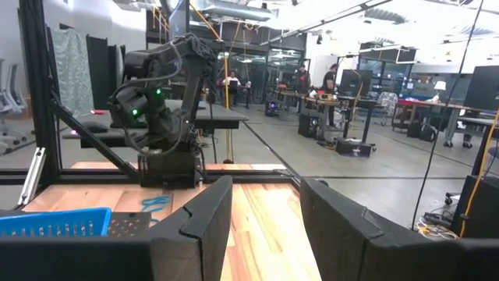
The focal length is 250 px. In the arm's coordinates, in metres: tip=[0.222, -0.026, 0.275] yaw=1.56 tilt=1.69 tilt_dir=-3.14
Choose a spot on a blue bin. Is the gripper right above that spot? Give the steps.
Blue bin: at (79, 222)
Where the gripper would land: below the image
Gap right in the image ≈ -0.175 m
Gap up in the image ≈ 0.132 m
Image right, in the arm's axes = (cos(yaw), sin(yaw)) = (cos(1.56), sin(1.56)) = (0.011, 1.000)
Image up, in the arm's axes = (-sin(yaw), cos(yaw)) = (-1.000, 0.011)
Move = gap right * image right + gap up * image up = -0.175 * (0.011, 1.000) + 0.132 * (-1.000, 0.011) = (-0.134, -0.174) m
Target = tip + move = (0.222, -0.026) + (-0.134, -0.174) = (0.088, -0.200) m
Distance to move = sqrt((-0.134)^2 + (-0.174)^2) = 0.220 m
Lined up (within 0.02 m)? 0.220 >= 0.02, so no
